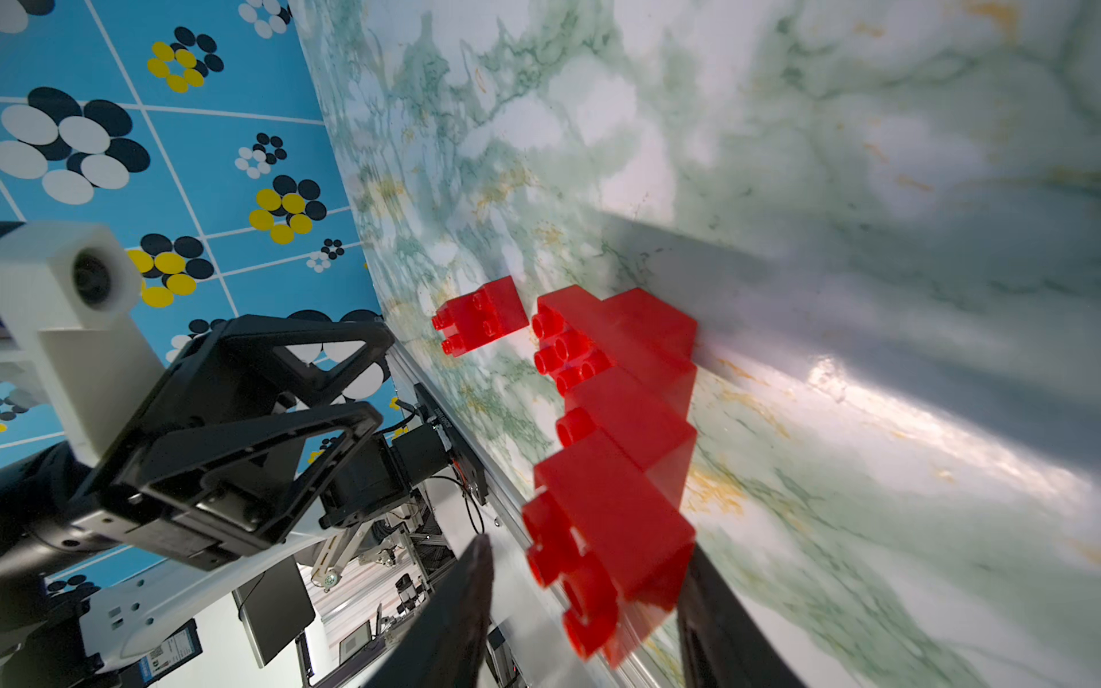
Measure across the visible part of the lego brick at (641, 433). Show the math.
Real size ≈ 3.4 cm
Opposite edges: (566, 393), (690, 460)
Apparent size = √((690 - 566)² + (460 - 393)²) = 141 px
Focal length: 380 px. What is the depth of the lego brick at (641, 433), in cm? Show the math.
Distance = focal length × real size / apparent size = 380 × 3.4 / 141 = 9.2 cm
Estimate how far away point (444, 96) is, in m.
0.216
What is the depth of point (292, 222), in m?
0.563
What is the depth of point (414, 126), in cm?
25.9
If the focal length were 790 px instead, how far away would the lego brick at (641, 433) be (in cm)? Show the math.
Distance = focal length × real size / apparent size = 790 × 3.4 / 141 = 19.0 cm
